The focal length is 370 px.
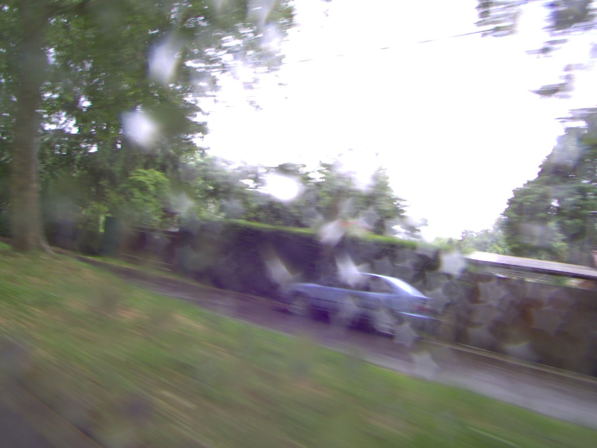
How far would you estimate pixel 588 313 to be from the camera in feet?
25.9

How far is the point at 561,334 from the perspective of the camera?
26.6 feet

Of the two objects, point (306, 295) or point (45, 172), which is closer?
point (306, 295)

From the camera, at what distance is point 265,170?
48.4ft

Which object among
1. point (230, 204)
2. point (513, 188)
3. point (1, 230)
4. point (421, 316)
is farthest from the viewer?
point (513, 188)

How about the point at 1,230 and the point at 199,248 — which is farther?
the point at 1,230

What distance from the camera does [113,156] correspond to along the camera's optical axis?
87.7 feet

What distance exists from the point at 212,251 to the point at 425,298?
859 centimetres

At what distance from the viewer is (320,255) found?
11.7 metres

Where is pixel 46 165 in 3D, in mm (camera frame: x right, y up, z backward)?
(-12711, 2826, -19379)

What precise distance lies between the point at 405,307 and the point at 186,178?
1964 centimetres

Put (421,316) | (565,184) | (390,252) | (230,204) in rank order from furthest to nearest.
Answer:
(565,184)
(230,204)
(390,252)
(421,316)

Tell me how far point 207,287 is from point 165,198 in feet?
31.1

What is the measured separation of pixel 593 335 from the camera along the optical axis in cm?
770

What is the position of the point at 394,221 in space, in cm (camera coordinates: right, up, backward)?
(425, 10, -1598)

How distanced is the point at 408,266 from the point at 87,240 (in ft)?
53.4

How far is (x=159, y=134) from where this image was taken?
23.4 metres

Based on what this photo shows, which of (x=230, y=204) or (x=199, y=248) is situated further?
(x=230, y=204)

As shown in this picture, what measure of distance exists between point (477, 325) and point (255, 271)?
7293 millimetres

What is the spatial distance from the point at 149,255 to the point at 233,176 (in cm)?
535

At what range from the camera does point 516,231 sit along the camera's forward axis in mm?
28203

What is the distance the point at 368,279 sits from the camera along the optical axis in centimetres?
1065

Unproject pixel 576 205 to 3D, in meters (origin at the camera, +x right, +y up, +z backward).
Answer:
(17.79, 1.17, -22.73)
